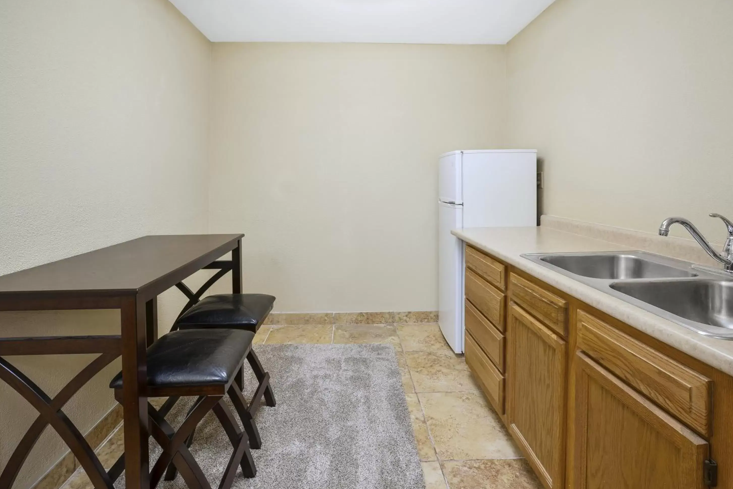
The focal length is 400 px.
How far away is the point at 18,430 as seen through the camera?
147 cm

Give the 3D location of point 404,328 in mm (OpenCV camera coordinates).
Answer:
(331, 737, 3499)

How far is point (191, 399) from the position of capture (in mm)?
2334

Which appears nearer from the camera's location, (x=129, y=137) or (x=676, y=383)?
(x=676, y=383)

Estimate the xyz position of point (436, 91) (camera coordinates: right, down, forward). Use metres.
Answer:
(0.61, -1.33, 3.48)

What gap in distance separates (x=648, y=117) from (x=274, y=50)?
281cm

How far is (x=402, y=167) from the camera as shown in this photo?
11.5 ft

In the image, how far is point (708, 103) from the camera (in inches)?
61.1

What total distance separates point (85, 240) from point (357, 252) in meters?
2.15

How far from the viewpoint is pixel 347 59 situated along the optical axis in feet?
11.2

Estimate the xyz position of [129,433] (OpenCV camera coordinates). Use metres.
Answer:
(-0.70, 0.56, 1.18)

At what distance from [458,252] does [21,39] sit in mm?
2491

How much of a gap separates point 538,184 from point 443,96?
1.17 meters

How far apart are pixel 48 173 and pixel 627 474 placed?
222cm

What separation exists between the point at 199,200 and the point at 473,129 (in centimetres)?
241

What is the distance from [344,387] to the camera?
2464mm

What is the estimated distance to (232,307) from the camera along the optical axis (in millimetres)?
1956

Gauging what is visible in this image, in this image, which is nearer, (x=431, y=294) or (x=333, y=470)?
(x=333, y=470)

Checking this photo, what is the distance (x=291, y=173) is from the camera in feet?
11.5

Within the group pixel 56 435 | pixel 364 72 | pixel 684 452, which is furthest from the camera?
pixel 364 72

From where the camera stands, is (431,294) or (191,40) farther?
(431,294)

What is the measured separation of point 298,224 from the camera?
3534mm

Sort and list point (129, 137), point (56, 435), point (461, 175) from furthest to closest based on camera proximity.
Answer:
point (461, 175)
point (129, 137)
point (56, 435)
